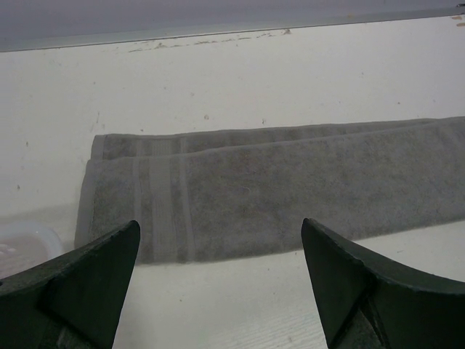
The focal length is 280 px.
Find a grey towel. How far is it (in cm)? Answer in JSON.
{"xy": [225, 203], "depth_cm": 39.8}
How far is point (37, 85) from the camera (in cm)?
41.4
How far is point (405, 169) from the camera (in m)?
0.461
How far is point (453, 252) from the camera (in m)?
0.425
